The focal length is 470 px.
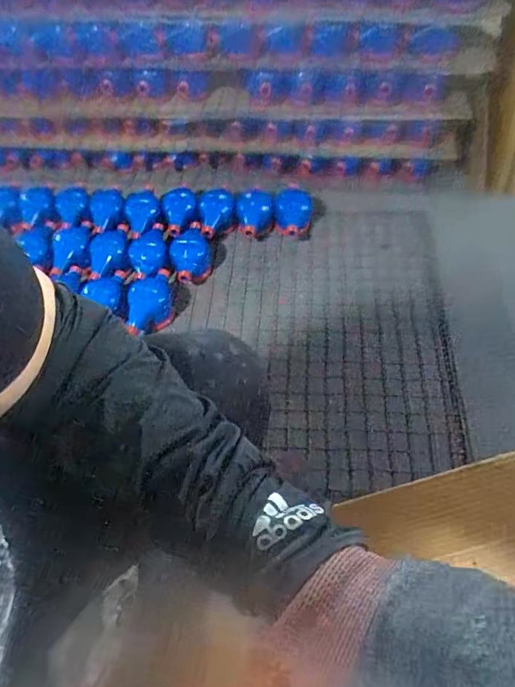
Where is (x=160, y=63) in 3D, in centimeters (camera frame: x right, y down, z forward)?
(-20.8, -60.1, 101.7)

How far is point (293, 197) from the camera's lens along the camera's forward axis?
1.087 m

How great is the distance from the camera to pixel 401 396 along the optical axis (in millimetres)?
833

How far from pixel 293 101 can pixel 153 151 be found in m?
0.396

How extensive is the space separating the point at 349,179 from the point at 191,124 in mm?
399

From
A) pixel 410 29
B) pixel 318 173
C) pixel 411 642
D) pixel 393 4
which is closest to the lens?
pixel 411 642

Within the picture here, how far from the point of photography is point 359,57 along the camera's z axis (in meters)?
0.928

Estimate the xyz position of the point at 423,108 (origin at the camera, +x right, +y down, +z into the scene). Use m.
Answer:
(0.350, -0.494, 0.995)

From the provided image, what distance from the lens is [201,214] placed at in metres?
1.105

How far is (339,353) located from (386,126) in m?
0.546

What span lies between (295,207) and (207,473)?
0.934 meters

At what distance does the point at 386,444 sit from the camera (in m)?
0.782

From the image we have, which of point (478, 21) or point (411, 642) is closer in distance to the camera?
point (411, 642)

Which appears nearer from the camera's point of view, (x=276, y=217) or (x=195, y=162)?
(x=276, y=217)

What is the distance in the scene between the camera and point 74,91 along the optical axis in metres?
1.107

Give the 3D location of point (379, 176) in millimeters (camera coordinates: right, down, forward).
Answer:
(294, -402, 1139)

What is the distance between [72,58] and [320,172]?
24.06 inches

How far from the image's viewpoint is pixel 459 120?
0.984 meters

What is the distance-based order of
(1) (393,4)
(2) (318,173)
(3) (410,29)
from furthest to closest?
(2) (318,173) → (3) (410,29) → (1) (393,4)

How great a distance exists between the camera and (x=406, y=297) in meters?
0.986

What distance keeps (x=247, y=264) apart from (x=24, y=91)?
66.8cm

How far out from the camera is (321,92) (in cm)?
98.6

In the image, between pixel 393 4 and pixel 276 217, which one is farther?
pixel 276 217
